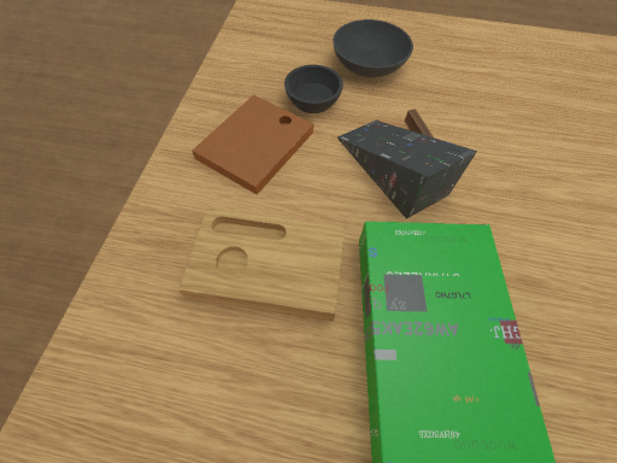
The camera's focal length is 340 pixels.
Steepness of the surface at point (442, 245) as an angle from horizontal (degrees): 0
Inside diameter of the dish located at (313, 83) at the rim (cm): 7
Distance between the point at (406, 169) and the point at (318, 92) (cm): 20
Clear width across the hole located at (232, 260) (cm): 3
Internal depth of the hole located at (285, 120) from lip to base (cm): 1
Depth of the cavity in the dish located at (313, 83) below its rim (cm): 2
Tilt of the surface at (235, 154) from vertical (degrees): 90
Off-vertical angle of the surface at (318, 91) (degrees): 89
